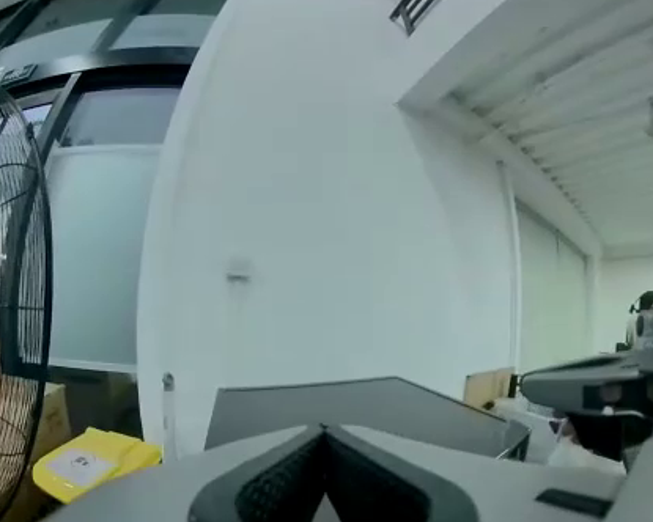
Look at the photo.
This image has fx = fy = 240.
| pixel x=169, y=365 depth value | 0.71m. |
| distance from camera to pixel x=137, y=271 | 1.00m. |
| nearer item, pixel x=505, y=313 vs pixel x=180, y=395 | Pixel x=180, y=395. |
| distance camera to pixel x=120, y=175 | 1.06m. |
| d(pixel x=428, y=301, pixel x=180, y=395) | 1.23m. |
